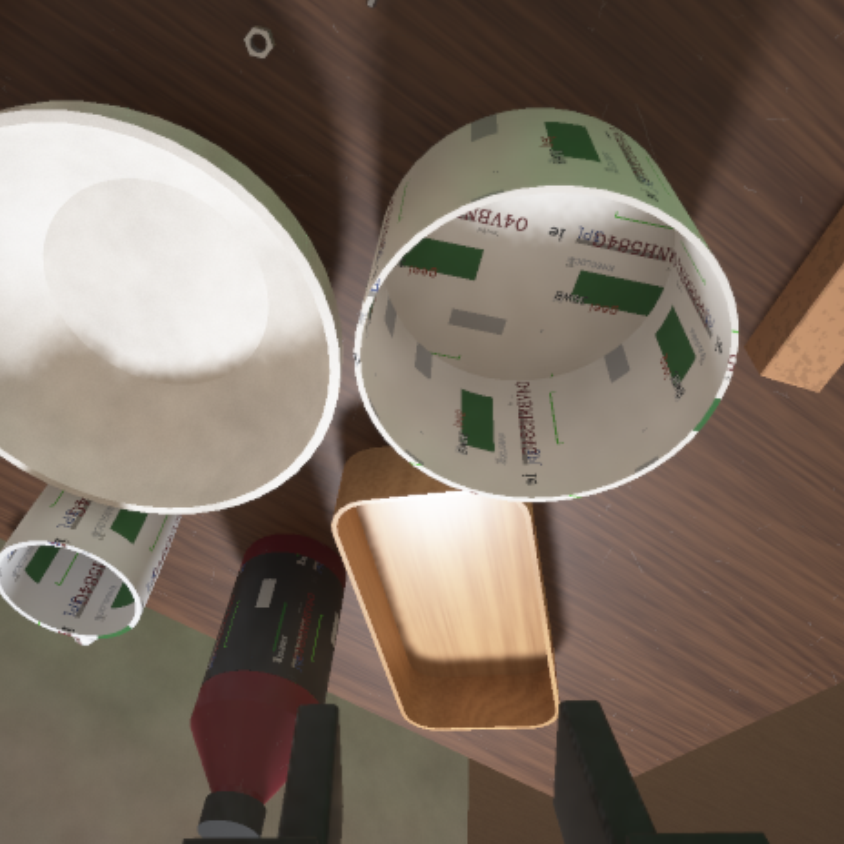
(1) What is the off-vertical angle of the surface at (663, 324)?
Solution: approx. 0°
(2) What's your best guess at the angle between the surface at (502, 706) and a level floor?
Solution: approx. 90°
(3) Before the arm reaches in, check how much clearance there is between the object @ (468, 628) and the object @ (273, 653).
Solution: approx. 2 cm
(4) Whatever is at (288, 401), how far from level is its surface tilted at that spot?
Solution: approx. 46°
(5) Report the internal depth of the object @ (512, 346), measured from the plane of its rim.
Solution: approx. 8 cm
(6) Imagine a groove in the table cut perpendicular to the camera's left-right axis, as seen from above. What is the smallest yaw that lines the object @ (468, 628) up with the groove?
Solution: approx. 15°
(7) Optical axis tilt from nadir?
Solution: approx. 38°
